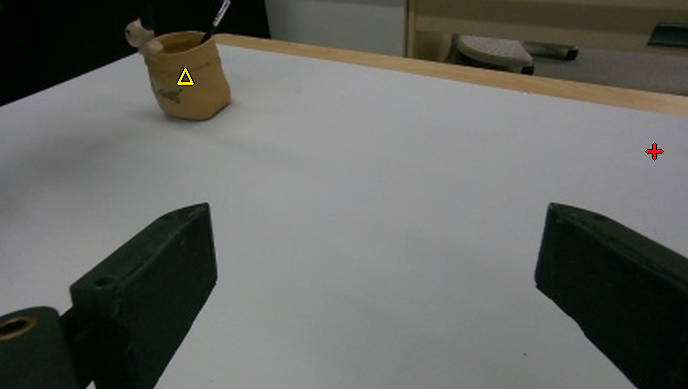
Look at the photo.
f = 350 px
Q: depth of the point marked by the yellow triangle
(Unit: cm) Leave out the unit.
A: 36.3
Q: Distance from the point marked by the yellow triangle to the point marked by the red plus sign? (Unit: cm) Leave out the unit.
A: 44.1
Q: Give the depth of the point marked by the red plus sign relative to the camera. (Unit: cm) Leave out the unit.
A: 29.7
